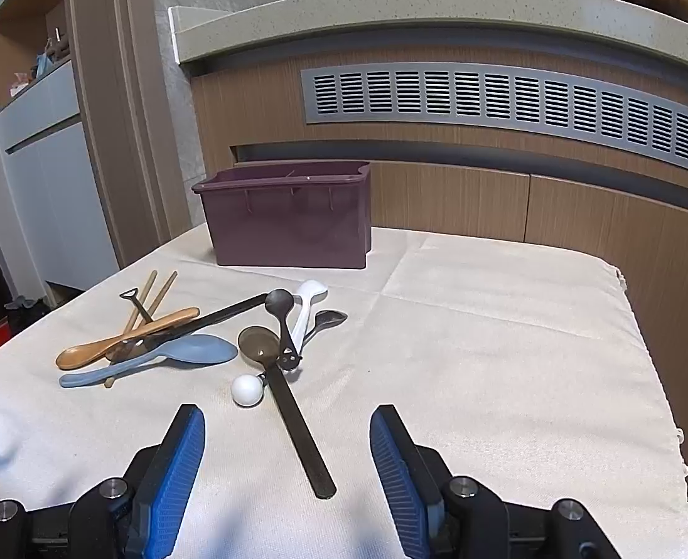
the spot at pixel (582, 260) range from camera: 0.420 m
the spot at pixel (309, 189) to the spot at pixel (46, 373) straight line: 0.308 m
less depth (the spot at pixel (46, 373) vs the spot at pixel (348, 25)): the spot at pixel (46, 373)
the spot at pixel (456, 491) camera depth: 0.075 m
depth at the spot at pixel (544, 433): 0.207 m
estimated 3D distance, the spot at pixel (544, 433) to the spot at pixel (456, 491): 0.174 m
